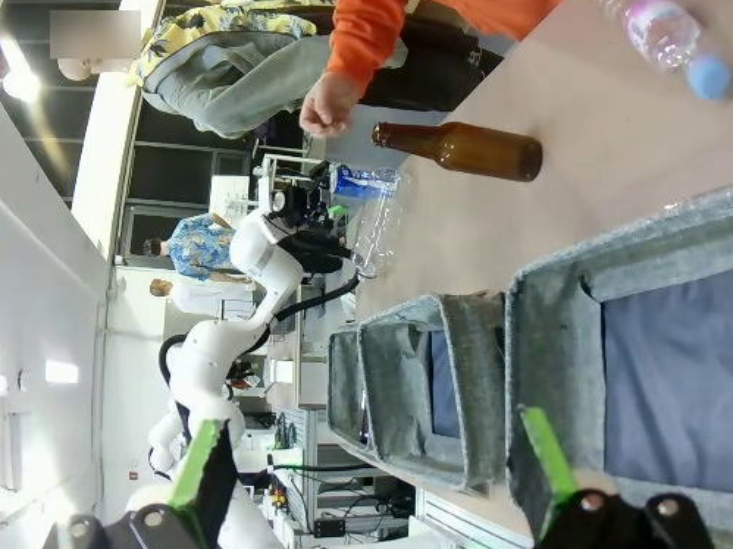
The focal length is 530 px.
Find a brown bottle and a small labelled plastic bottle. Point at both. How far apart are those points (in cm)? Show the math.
Brown bottle: at (460, 146), depth ~ 54.4 cm
Small labelled plastic bottle: at (663, 31), depth ~ 34.3 cm
Difference in the image plane ~ 14.7 cm
Depth difference = 54.4 - 34.3 = 20.1 cm
Total distance = sqrt(difference in the image plane**2 + depth difference**2) = sqrt(14.7**2 + 20.1**2) = 24.9 cm
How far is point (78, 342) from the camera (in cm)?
455.2
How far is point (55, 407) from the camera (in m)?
3.780
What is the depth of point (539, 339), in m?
0.471
